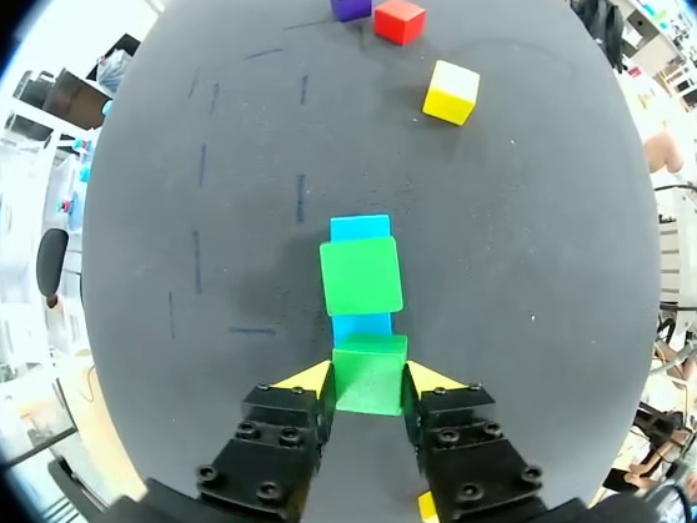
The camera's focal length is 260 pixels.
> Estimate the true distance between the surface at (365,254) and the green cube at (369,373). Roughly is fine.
5 cm.
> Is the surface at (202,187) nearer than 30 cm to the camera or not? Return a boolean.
True
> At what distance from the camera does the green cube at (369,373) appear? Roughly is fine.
10 cm.
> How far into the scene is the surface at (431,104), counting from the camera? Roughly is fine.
15 cm.
